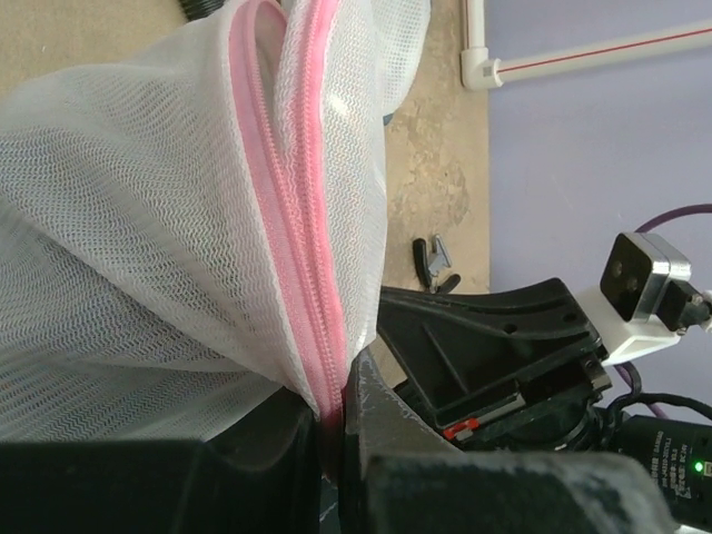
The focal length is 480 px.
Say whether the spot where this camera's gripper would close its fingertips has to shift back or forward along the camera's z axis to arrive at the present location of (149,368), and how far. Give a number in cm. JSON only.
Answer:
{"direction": "back", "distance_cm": 2.8}

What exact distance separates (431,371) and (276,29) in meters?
0.20

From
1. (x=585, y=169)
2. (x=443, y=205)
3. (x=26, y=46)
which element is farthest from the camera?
(x=585, y=169)

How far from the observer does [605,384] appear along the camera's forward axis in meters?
0.24

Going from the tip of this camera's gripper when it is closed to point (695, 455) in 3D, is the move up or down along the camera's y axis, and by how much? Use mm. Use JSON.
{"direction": "down", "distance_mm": 74}

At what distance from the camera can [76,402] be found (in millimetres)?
119

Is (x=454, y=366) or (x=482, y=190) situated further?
(x=482, y=190)

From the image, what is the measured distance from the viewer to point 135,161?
110 millimetres

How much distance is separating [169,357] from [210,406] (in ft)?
0.06

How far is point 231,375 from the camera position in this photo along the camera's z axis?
12.2 cm

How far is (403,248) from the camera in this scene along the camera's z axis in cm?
52.1

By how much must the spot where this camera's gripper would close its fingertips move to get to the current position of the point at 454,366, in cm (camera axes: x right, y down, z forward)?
(6.0, 3.0, 12.0)

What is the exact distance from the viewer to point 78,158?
0.11 meters

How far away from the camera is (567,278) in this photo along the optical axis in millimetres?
685

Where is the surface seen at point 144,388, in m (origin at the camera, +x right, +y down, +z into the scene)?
(-0.054, 0.031, 0.122)

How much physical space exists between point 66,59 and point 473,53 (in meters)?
0.47

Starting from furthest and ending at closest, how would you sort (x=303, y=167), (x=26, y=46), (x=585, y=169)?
1. (x=585, y=169)
2. (x=26, y=46)
3. (x=303, y=167)

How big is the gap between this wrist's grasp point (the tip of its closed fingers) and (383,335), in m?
0.12

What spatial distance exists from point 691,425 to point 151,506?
314 millimetres

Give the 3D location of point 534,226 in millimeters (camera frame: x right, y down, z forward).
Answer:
(266, -60, 704)

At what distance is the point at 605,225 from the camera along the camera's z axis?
0.65m

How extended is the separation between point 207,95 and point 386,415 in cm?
7.9

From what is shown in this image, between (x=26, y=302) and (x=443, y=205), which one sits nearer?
(x=26, y=302)

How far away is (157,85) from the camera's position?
116 millimetres

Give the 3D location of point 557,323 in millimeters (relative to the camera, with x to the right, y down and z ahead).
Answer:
(108, 30, 253)

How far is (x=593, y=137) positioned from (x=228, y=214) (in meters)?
0.66

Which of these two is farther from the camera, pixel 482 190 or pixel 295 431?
pixel 482 190
